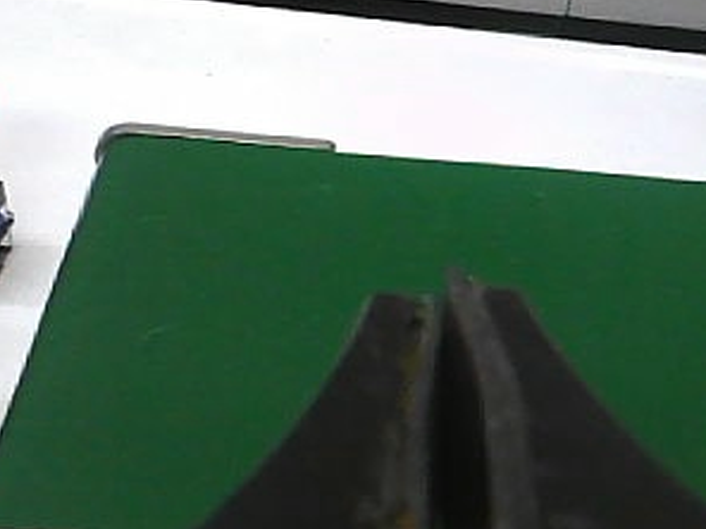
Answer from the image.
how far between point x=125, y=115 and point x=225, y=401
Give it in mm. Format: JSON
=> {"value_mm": 225}
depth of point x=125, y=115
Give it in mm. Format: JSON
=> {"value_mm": 516}
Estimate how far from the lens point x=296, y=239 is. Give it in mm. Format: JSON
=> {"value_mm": 371}
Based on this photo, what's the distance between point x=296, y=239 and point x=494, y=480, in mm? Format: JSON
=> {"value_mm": 286}
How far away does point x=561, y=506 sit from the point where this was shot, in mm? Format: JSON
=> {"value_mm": 78}
